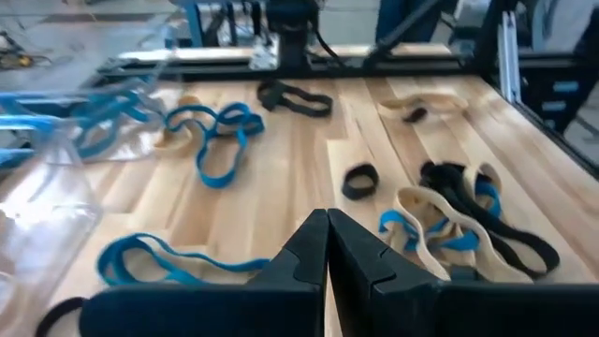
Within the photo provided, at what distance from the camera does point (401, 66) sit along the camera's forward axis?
1.917 ft

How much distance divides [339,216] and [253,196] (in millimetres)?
257

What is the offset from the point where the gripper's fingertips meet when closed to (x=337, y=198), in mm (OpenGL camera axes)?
(30, -12, -232)

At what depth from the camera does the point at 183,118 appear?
46.0cm

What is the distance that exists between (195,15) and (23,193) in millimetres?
1357

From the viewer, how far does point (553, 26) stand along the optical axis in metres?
1.630

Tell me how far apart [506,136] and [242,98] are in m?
0.413

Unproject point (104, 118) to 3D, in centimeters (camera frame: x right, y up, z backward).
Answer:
(-29.1, 7.8, -44.4)

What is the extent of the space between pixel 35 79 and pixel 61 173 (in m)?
3.200

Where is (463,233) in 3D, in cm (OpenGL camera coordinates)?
(15.3, -5.9, -28.3)

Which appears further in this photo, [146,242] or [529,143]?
[529,143]

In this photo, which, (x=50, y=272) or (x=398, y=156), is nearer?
(x=50, y=272)

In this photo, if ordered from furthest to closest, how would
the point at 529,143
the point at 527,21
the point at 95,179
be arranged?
the point at 527,21 > the point at 529,143 > the point at 95,179

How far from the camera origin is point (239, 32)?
248.6 centimetres

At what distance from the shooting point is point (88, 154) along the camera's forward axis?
1.325 ft

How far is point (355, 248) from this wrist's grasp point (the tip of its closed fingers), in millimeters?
36

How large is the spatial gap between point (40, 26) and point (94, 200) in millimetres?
4814

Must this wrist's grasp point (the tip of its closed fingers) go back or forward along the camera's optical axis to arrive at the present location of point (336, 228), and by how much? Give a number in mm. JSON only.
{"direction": "back", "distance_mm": 23}

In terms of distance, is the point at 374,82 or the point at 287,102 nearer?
the point at 287,102

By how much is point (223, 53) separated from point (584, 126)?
7.903ft

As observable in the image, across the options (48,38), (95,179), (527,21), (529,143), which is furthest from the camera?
(48,38)

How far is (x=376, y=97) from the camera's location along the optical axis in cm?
52.2

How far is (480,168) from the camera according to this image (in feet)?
1.088

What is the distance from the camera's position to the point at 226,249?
29.1 centimetres

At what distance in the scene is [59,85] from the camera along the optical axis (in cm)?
258.2

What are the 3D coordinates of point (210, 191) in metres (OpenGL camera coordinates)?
(-0.106, -0.024, -0.353)

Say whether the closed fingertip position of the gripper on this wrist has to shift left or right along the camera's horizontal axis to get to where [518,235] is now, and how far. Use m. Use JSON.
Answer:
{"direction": "right", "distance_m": 0.192}
